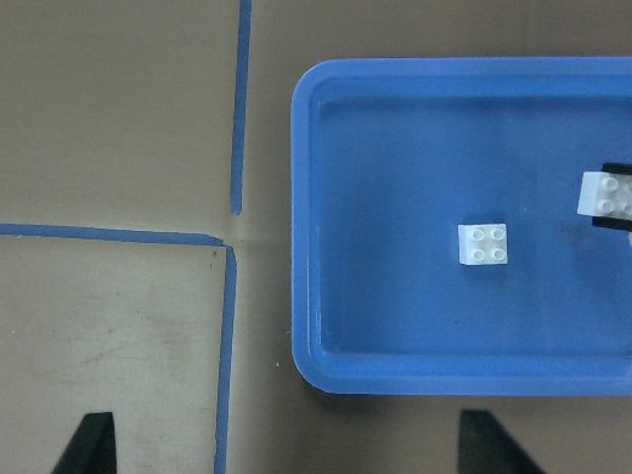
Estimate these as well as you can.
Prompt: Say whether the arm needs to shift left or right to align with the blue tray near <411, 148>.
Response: Right.

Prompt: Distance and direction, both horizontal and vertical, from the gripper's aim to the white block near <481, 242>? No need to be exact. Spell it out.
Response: Seventeen centimetres to the right, then zero centimetres up.

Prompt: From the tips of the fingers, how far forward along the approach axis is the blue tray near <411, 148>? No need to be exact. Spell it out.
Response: Thirty-three centimetres.

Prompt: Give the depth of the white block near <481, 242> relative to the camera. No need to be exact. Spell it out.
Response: Forty-five centimetres.

